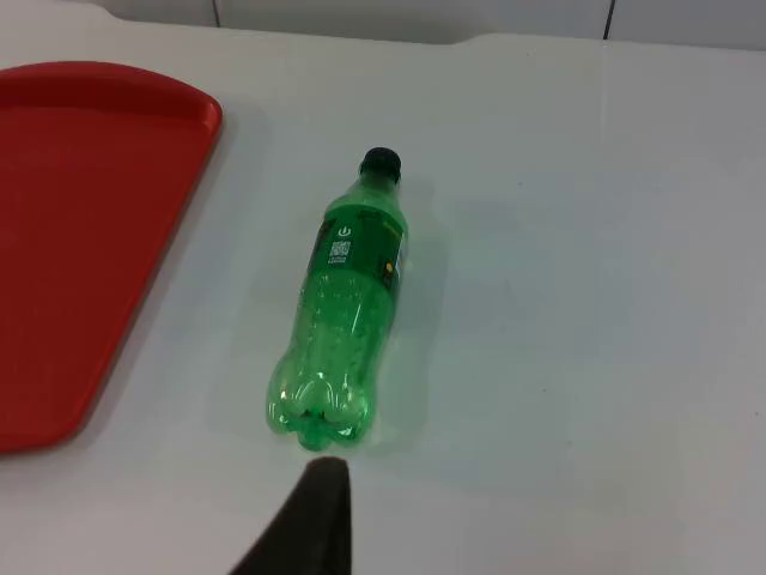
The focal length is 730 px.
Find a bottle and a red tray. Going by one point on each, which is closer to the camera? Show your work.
Bottle: pixel (320, 398), depth ≈ 40.9 cm
Red tray: pixel (108, 144), depth ≈ 63.0 cm
Compare the depths: 40.9 < 63.0
Closer: bottle
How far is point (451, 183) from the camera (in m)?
0.592
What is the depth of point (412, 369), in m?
0.474
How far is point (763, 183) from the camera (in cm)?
58.5
